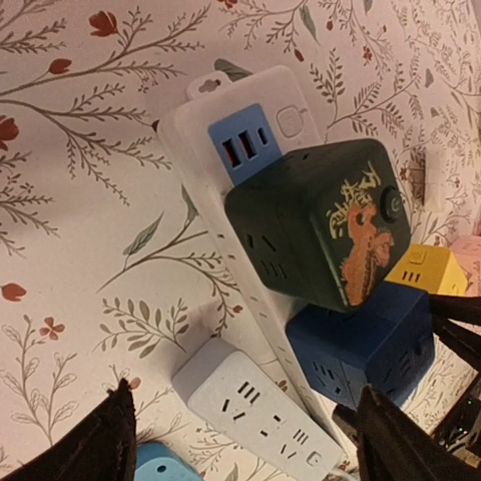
The plug at pixel (379,345) is positioned to the gripper's right.
The TCP must translate sideways to align with the white power strip at pixel (222,386), by 13 mm to the left.
The distance between the lens and the plug at pixel (379,345) is 142 mm.
